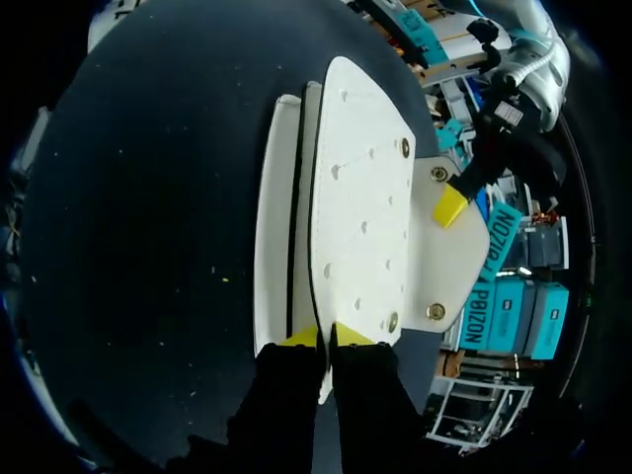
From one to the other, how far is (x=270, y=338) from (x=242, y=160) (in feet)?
0.400

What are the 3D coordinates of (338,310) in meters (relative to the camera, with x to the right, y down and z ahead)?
(0.006, 0.036, 0.112)

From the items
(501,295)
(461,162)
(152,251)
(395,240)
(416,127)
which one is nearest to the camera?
(152,251)

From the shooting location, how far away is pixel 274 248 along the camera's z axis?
136 mm

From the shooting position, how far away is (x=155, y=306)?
84mm

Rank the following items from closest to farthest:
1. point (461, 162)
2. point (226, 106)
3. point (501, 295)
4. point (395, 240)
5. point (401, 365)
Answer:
1. point (226, 106)
2. point (395, 240)
3. point (401, 365)
4. point (501, 295)
5. point (461, 162)

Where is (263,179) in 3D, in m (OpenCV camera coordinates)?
(-0.044, -0.045, 0.133)

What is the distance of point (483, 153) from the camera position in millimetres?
147

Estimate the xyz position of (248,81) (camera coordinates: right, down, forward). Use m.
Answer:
(-0.064, -0.133, 0.122)

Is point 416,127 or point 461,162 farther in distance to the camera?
point 461,162

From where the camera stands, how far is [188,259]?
0.332 feet

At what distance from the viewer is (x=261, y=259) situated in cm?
13.2

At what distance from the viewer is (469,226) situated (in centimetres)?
17.3

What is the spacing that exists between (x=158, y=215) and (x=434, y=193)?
0.239 meters

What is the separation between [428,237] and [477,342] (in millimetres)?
983

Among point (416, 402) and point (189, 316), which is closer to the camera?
point (189, 316)

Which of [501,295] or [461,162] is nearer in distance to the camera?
[501,295]

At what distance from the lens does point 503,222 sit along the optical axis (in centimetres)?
67.5

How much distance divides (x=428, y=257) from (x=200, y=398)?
0.763 feet

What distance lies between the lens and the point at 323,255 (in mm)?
100

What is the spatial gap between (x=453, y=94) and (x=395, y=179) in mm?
3509

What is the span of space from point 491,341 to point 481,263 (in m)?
0.962

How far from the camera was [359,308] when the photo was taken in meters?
0.131
